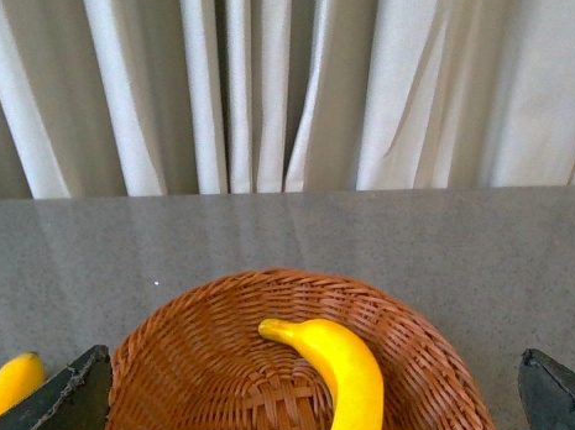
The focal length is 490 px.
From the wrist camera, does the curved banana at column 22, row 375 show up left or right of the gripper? left
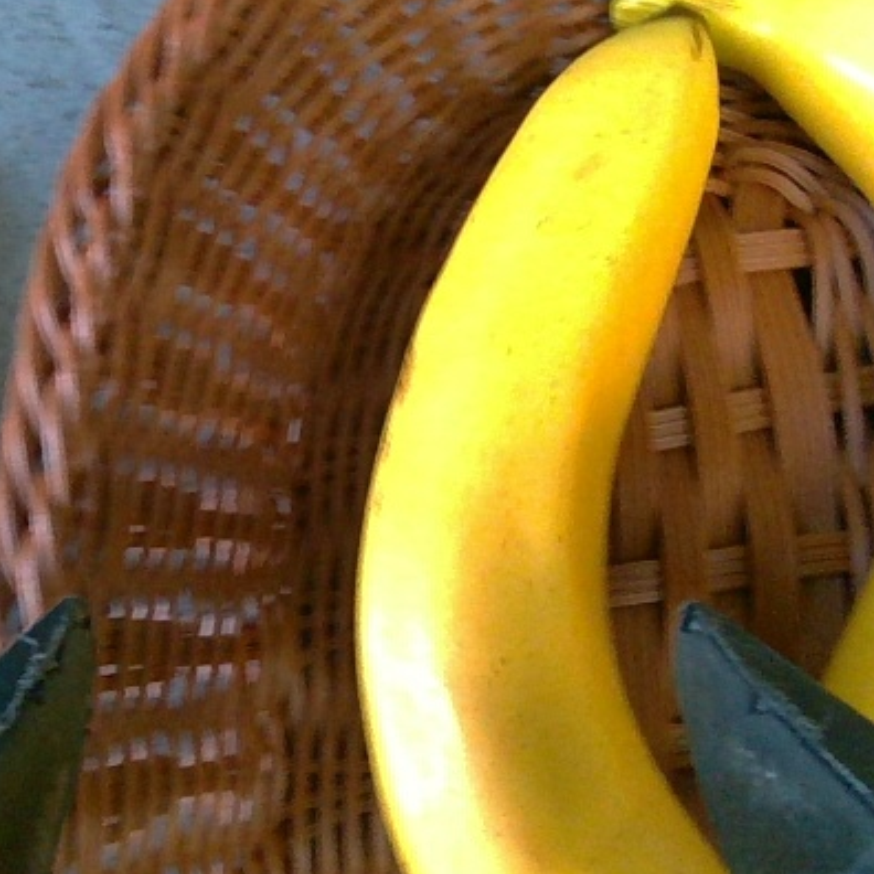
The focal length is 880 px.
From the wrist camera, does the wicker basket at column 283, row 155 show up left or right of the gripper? left
